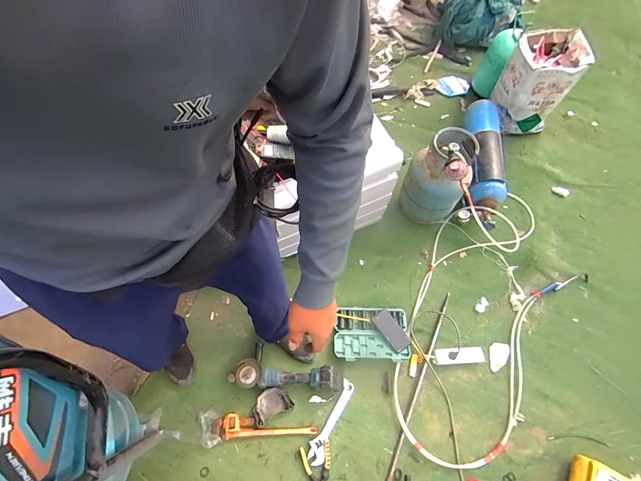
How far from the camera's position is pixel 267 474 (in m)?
1.021

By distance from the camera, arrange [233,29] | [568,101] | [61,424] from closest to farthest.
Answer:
[233,29]
[61,424]
[568,101]

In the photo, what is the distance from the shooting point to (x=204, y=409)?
43.96 inches

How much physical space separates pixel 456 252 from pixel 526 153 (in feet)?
2.606

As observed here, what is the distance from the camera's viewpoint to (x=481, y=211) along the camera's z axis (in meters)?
1.408

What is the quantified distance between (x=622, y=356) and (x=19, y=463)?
1.966 metres

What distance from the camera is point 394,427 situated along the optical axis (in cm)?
110.1

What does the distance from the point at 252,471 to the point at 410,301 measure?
877 mm

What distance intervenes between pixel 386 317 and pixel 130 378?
1.088 meters

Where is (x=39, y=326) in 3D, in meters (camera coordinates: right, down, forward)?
(-1.275, 0.391, 1.351)

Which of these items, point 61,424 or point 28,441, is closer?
point 28,441

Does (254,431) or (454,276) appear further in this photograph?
(454,276)

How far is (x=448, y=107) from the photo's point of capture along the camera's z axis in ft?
6.386

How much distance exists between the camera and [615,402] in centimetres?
119.6

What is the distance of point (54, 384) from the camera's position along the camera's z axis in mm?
598

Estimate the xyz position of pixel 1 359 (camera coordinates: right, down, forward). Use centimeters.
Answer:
(-52.2, 19.5, 48.4)

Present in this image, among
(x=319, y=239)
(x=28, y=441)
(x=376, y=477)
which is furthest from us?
(x=376, y=477)

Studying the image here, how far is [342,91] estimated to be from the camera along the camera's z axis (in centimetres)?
30.5

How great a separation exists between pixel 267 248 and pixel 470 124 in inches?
60.45

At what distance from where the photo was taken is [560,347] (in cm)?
126.8

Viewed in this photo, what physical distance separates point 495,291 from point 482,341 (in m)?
0.247

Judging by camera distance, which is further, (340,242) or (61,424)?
(61,424)

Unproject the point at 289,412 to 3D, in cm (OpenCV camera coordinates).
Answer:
(-11.6, 63.5, 110.4)
